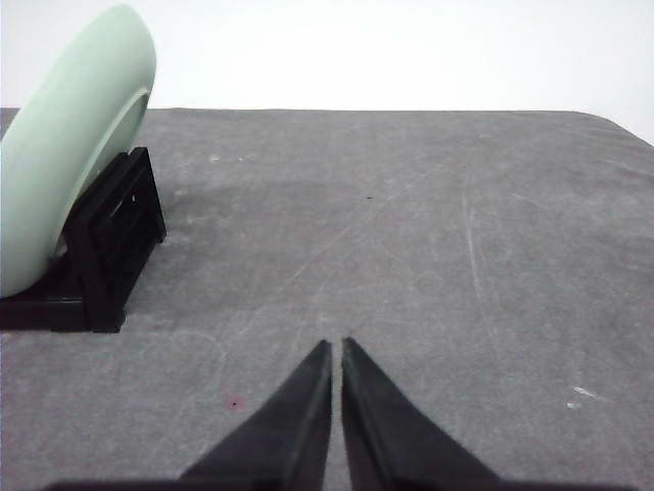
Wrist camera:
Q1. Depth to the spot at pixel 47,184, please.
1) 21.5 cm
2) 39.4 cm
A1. 1

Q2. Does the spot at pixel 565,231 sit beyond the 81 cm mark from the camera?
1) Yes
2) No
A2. 2

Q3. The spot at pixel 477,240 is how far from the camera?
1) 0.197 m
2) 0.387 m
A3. 2

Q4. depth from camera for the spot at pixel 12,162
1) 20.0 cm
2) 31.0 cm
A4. 1

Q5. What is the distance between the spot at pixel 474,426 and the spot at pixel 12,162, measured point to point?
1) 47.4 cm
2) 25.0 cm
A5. 2

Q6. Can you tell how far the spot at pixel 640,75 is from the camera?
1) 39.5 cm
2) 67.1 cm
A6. 2

